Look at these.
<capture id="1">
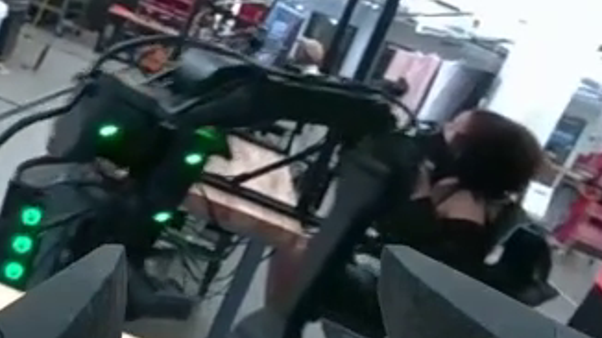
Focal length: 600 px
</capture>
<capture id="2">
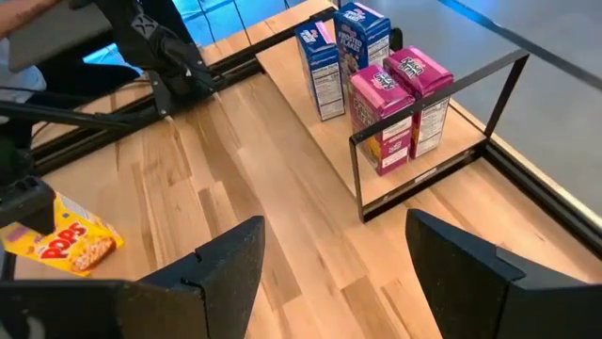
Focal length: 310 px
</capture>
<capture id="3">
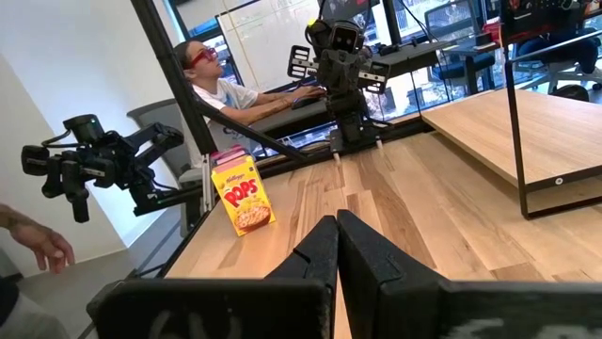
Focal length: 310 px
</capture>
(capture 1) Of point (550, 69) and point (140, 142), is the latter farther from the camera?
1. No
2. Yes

1

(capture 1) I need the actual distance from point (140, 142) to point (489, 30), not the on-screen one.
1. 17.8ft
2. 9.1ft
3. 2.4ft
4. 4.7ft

1

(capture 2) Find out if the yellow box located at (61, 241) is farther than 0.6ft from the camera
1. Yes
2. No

1

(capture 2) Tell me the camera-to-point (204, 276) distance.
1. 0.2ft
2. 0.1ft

1

